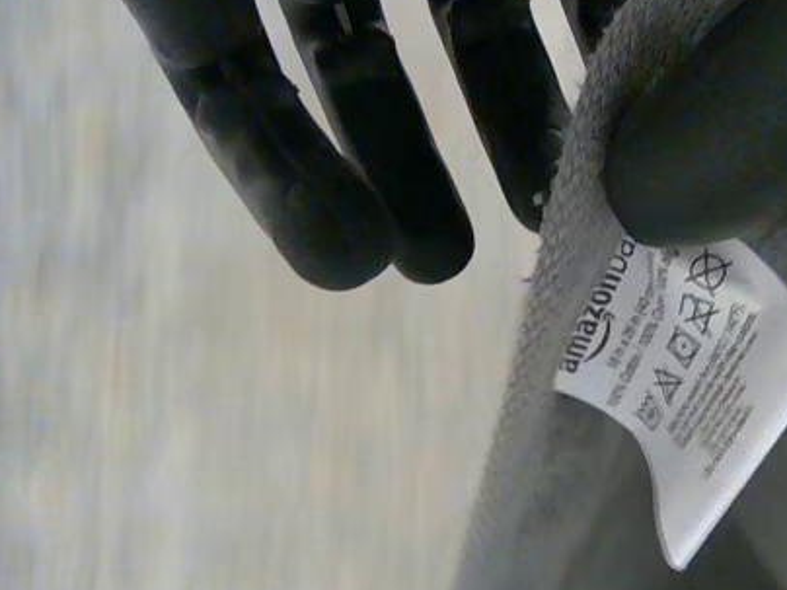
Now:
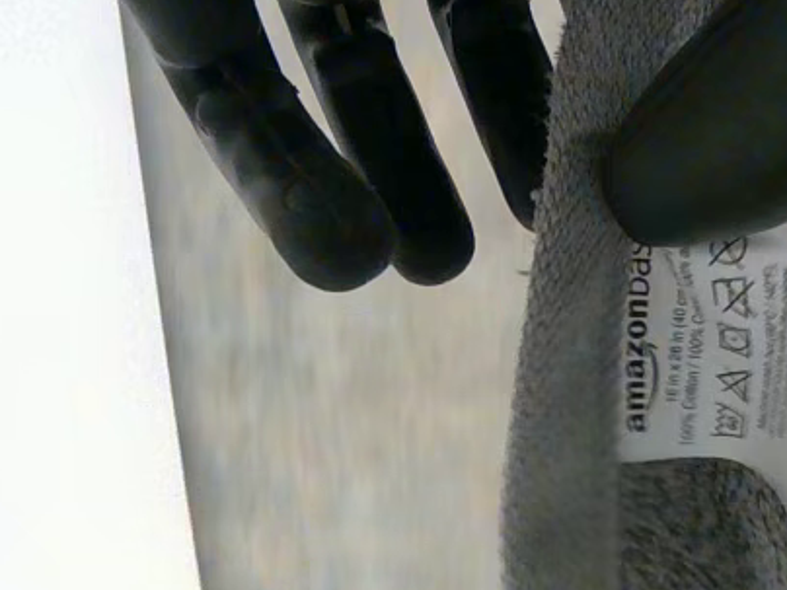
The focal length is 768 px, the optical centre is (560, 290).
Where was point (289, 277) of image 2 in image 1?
[131, 172]
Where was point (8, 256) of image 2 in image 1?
out of view
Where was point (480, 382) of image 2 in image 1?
[343, 331]
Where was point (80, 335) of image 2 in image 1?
out of view
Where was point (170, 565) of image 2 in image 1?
out of view
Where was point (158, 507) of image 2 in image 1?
out of view
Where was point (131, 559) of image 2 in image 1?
out of view
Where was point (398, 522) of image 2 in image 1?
[218, 483]
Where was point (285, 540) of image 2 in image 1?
[74, 485]
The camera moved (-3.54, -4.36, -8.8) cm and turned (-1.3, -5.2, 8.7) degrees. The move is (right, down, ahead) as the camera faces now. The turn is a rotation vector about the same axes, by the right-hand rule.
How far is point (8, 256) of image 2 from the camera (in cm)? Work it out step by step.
Same point in image 1: out of view, so can't triangulate
Depth by eye ≈ 48.5 cm
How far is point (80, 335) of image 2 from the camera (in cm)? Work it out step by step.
Same point in image 1: out of view, so can't triangulate
Depth by eye ≈ 54.2 cm
